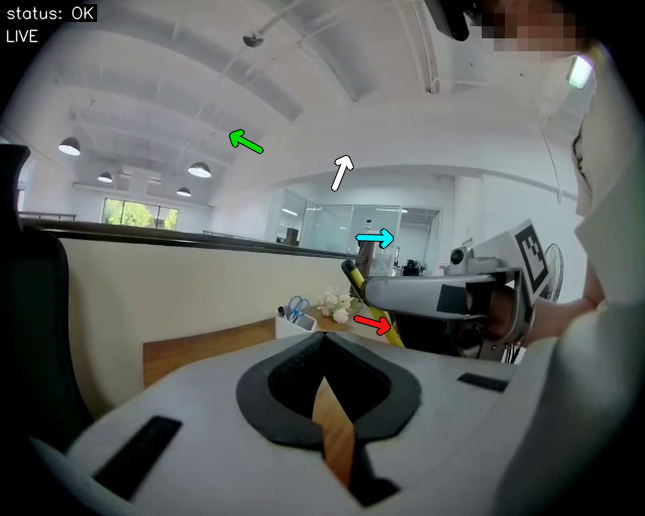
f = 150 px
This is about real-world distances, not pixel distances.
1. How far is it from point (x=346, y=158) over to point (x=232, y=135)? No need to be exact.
3.1 m.
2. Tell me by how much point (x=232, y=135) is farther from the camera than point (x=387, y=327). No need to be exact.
2.7 m.
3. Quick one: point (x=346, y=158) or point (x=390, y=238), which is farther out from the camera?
Point (x=390, y=238).
